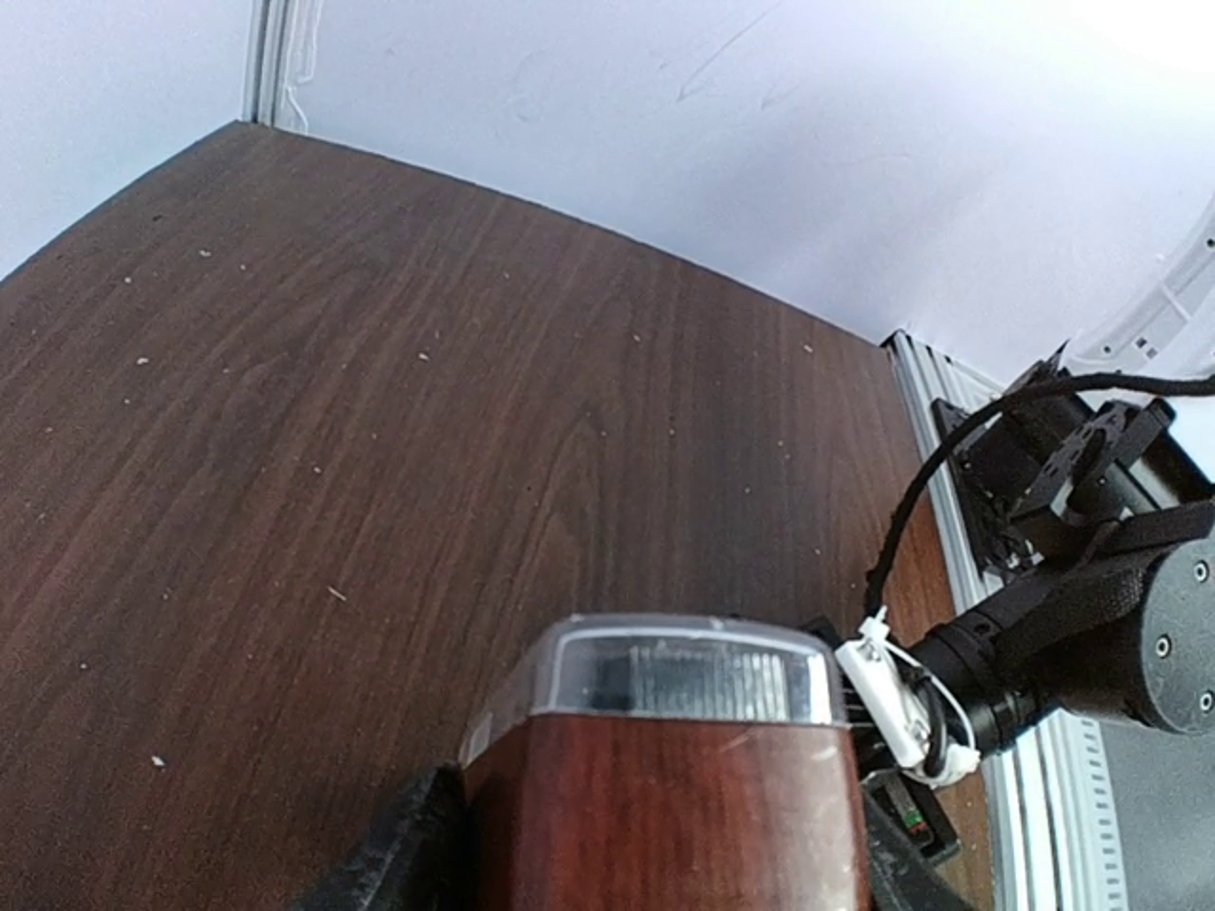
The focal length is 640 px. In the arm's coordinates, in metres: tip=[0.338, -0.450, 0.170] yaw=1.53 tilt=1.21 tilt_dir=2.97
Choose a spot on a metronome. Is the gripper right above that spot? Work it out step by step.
Metronome: at (655, 799)
Spot straight below the gripper: (631, 801)
Offset right in the image ≈ -0.012 m (measured in the arm's xy plane; from this camera angle, the point appears right of the landing spot)
Offset up in the image ≈ -0.009 m
Image right, in the arm's axes = (cos(yaw), sin(yaw)) = (cos(1.53), sin(1.53)) = (0.041, 0.999)
Image up, in the arm's axes = (-sin(yaw), cos(yaw)) = (-0.999, 0.041)
Move = offset right * image right + offset up * image up = -0.012 * (0.041, 0.999) + (-0.009) * (-0.999, 0.041) = (0.008, -0.012) m
New position = tip + move = (0.338, -0.450) + (0.008, -0.012) = (0.346, -0.462) m
Length of the move = sqrt(0.008^2 + (-0.012)^2) = 0.014 m
Lined up (within 0.02 m)? 0.014 < 0.02, so yes
